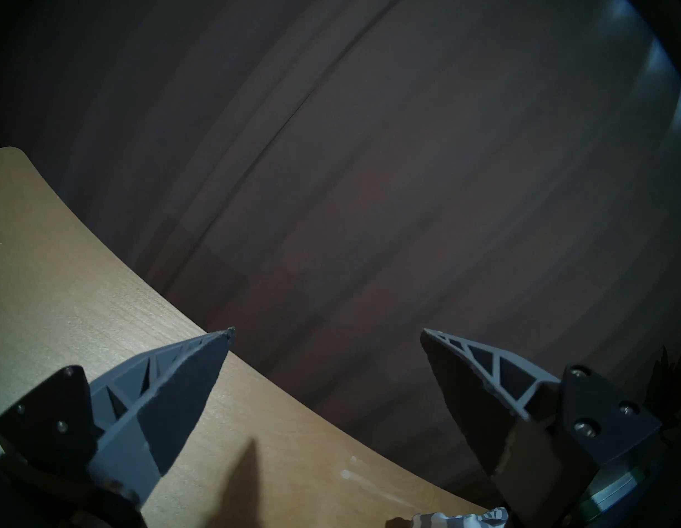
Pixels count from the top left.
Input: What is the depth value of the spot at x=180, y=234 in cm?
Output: about 79.9 centimetres
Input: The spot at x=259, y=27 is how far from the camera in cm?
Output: about 57.2 centimetres
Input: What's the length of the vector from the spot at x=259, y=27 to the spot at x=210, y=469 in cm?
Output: about 84.4 centimetres
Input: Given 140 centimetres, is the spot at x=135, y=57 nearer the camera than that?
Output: yes
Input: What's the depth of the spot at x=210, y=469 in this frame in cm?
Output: about 16.5 centimetres
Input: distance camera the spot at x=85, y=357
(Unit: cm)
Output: about 15.2 centimetres
